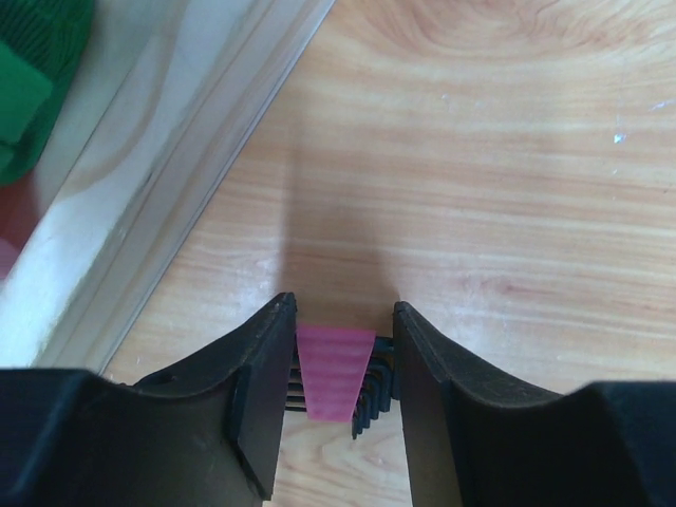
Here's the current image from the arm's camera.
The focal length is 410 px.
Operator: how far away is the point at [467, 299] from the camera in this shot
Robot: The depth is 0.153 m.
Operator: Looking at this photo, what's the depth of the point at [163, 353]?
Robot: I'd say 0.155 m.
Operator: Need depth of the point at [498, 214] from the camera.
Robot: 0.151 m or so.
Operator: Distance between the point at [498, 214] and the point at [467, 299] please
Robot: Best guess: 0.033 m.
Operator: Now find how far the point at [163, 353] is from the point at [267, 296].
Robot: ~0.046 m
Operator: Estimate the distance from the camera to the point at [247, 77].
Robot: Maybe 0.115 m.
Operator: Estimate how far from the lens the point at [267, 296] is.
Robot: I'd estimate 0.153 m.
